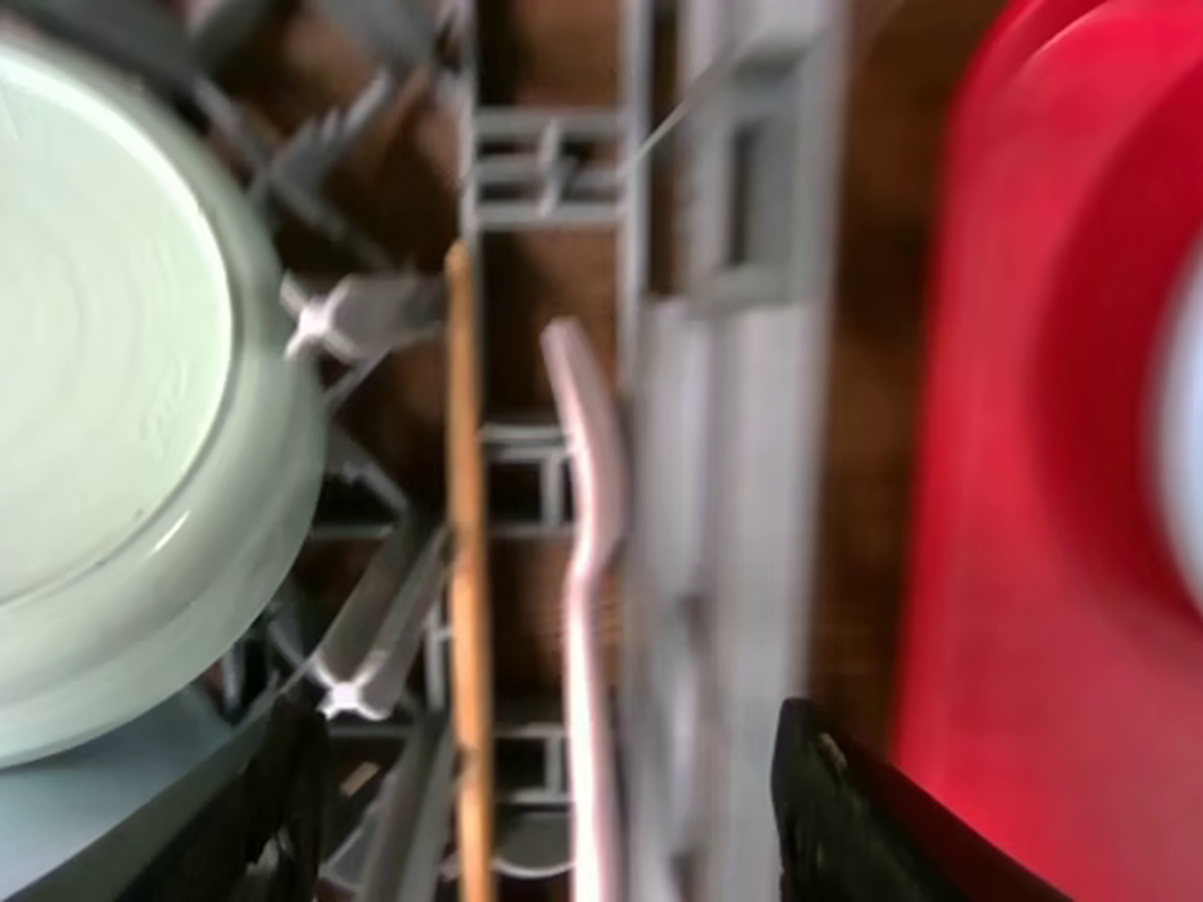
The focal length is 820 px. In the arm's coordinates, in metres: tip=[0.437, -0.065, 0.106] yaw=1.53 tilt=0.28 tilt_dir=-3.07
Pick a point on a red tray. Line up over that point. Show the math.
Red tray: pixel (1093, 735)
Where the gripper would land: (562, 522)
Gap right in the image ~ 0.144 m
Gap up in the image ~ -0.061 m
Image right, in the arm's axes = (cos(yaw), sin(yaw)) = (cos(1.53), sin(1.53)) = (0.041, 0.999)
Image up, in the arm's axes = (-sin(yaw), cos(yaw)) = (-0.999, 0.041)
Move = gap right * image right + gap up * image up = 0.144 * (0.041, 0.999) + (-0.061) * (-0.999, 0.041) = (0.067, 0.141) m
Goal = tip + move = (0.437, -0.065) + (0.067, 0.141) = (0.504, 0.076) m
Distance to move = sqrt(0.067**2 + 0.141**2) = 0.156 m
Lined up before the move (within 0.02 m)? 0.156 >= 0.02, so no
